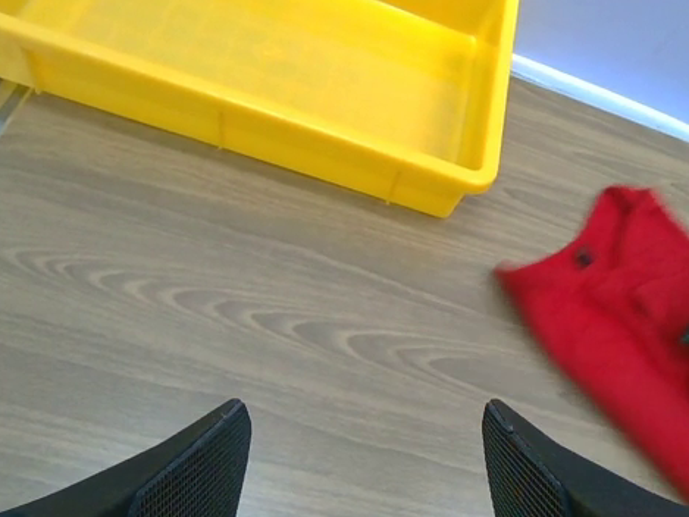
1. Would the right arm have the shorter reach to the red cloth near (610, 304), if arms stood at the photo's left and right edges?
Yes
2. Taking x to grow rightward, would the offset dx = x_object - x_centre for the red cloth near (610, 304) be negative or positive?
Positive
